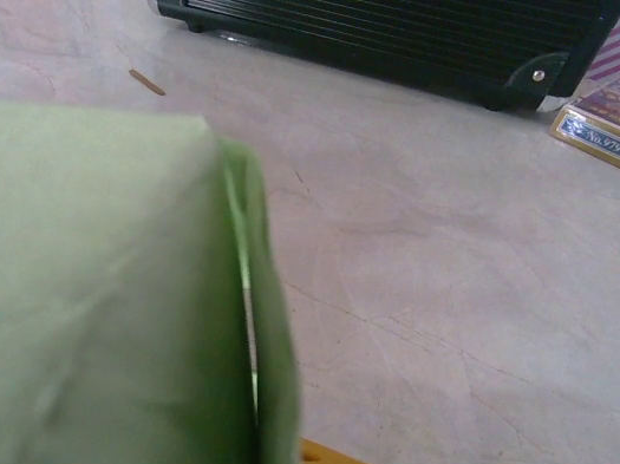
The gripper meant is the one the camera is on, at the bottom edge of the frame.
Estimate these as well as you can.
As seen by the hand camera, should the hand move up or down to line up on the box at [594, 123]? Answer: up
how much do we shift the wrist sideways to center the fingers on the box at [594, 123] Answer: right by 20.0 centimeters
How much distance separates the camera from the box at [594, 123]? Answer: about 26.8 centimeters
